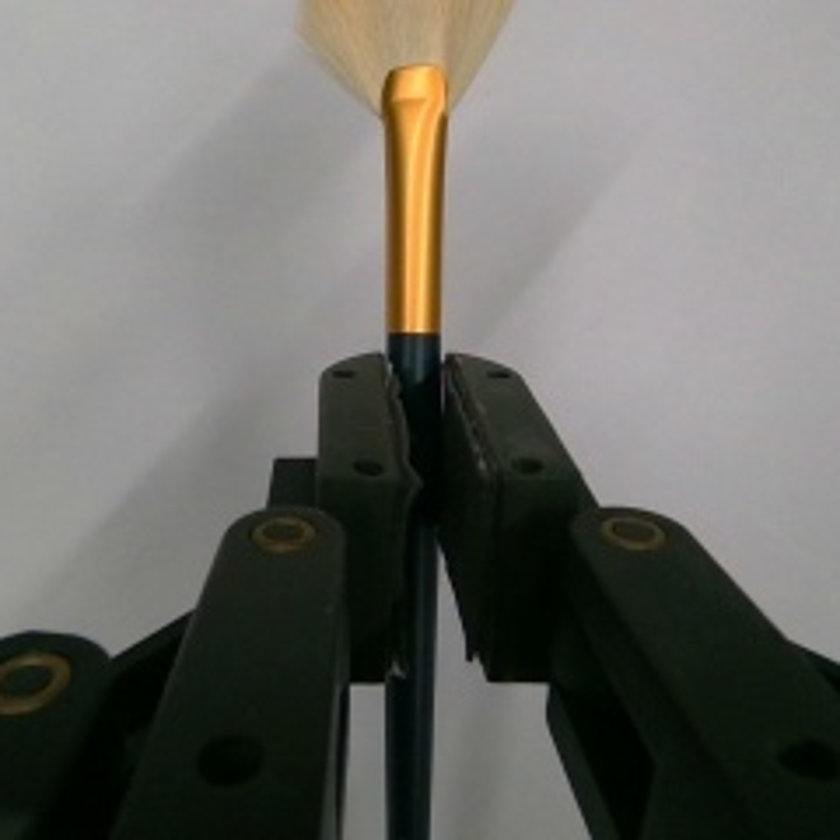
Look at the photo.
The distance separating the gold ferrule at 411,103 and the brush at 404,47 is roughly 0.7 centimetres.
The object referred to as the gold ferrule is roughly 3.1 centimetres long.
